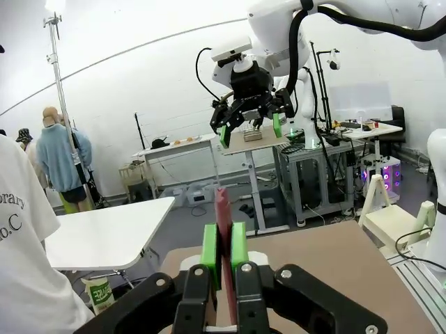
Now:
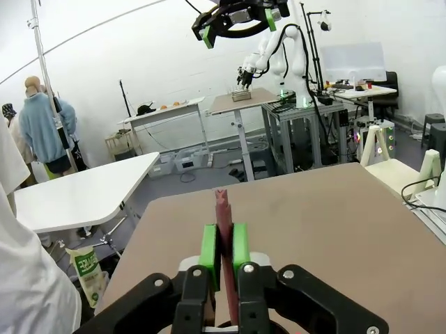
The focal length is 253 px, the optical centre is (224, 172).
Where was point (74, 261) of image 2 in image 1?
[89, 290]
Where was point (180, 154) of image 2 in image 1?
[192, 187]
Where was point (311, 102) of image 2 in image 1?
[319, 143]
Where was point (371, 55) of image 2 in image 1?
[378, 95]
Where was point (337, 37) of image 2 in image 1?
[346, 74]
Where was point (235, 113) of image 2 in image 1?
[246, 154]
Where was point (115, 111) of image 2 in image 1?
[129, 142]
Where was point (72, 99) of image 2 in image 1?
[87, 127]
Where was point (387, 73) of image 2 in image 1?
[394, 110]
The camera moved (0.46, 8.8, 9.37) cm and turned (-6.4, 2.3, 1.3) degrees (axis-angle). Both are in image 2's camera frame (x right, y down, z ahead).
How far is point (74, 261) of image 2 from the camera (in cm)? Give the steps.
Match in image 1: (89, 290)
Lens distortion: too large to triangulate
Depth by eye ≈ 128.2 cm
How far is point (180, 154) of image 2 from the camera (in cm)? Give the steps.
Match in image 1: (192, 187)
Lens distortion: small
Corrected for the turn = (192, 187) rotated by (6.4, -2.3, -1.3) degrees = (182, 160)
Shift in y = 160 − 154 = 6 px, too small to triangulate
Depth by eye ≈ 381.3 cm
